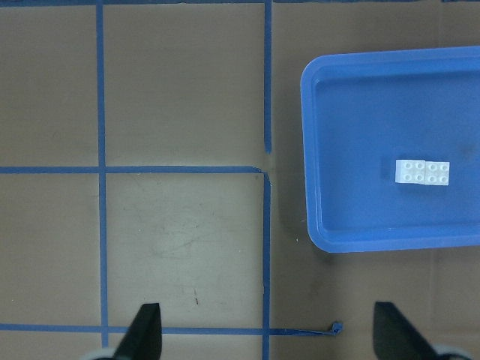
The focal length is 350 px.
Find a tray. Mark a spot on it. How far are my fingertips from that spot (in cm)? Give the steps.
Where the fingertips would meet: pixel (268, 306), depth ≈ 16.0 cm
Tray: pixel (359, 112), depth ≈ 49.2 cm
Forward = object depth - fingertip depth = 49.2 - 16.0 = 33.2 cm
Right of the fingertips ≈ 15.4 cm
Down from the fingertips ≈ -15.6 cm
Total distance = sqrt(forward^2 + right^2 + down^2) = sqrt(33.2^2 + 15.4^2 + (-15.6)^2) = 39.8 cm
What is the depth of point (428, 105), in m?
0.489
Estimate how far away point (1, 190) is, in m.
0.514
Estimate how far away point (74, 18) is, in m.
0.497
